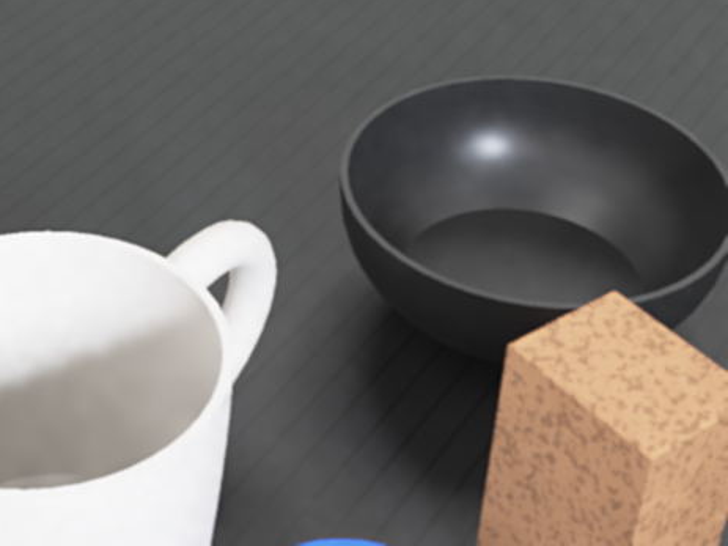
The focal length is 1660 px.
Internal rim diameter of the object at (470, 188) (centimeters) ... 9
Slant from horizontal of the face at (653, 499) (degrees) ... 90
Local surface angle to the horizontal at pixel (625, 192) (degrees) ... 54
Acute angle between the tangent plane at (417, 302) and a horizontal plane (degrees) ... 77
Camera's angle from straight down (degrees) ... 51
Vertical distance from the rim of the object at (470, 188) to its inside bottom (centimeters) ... 3
